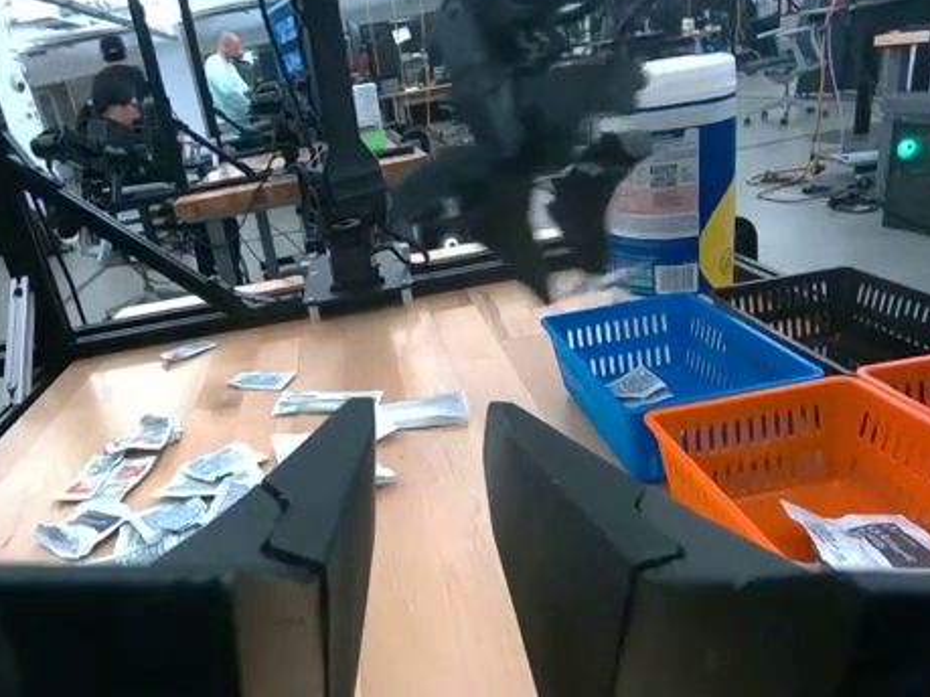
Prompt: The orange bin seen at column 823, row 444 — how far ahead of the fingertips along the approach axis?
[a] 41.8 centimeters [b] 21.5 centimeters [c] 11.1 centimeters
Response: b

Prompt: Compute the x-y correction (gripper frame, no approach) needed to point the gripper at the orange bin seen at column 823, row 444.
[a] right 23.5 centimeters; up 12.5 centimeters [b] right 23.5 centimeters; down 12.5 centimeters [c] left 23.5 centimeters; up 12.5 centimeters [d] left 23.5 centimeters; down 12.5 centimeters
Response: b

